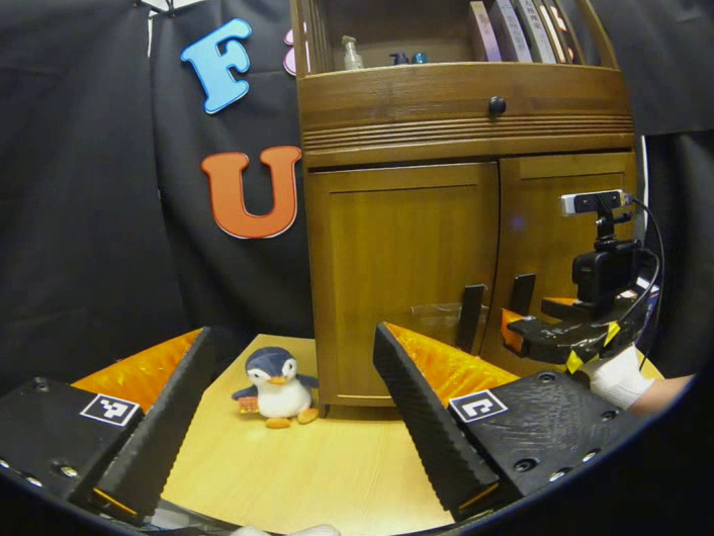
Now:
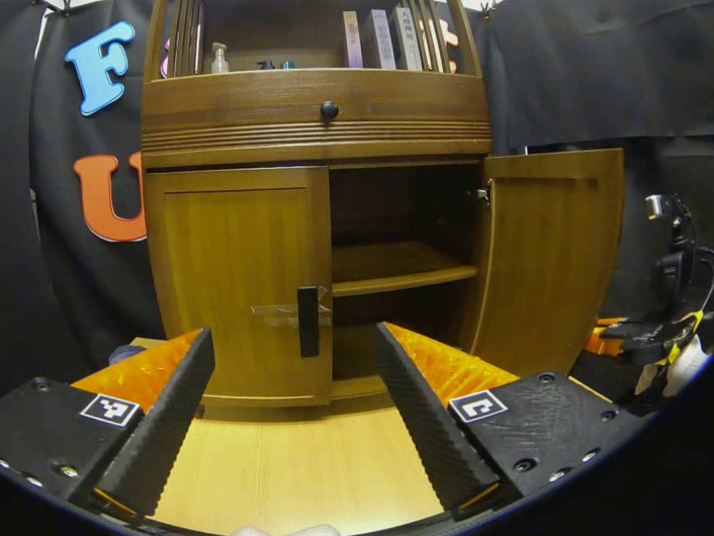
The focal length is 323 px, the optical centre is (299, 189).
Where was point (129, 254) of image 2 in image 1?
[262, 251]
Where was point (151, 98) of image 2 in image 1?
[306, 95]
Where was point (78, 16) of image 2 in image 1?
[185, 16]
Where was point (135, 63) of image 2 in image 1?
[257, 59]
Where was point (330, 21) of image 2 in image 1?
[452, 12]
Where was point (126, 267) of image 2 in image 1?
[258, 264]
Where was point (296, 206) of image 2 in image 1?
[466, 203]
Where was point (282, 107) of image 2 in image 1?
[448, 102]
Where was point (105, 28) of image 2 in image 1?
[219, 27]
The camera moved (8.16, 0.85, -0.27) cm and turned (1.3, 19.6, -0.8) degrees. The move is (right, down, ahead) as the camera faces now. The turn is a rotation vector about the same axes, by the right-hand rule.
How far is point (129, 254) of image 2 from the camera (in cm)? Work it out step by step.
In image 1: (262, 251)
Lens distortion: too large to triangulate
Estimated depth ~ 83.3 cm
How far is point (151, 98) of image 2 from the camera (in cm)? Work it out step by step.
In image 1: (306, 95)
Lens distortion: too large to triangulate
Estimated depth ~ 41.5 cm
